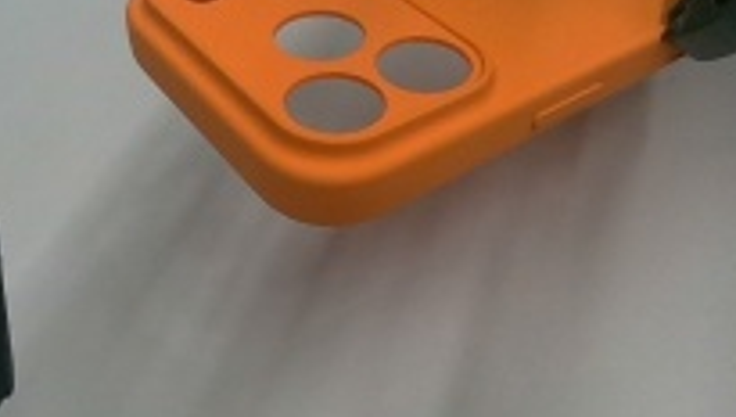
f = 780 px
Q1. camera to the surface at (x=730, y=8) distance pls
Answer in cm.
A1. 14.6cm.

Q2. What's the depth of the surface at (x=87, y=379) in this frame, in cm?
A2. 18.0cm.

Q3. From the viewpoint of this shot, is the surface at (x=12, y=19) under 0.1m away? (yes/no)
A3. No.

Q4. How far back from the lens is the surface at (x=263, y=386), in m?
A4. 0.180m.

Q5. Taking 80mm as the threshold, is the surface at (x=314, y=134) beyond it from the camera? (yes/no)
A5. Yes.

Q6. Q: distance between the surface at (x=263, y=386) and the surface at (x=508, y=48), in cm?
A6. 9.3cm.

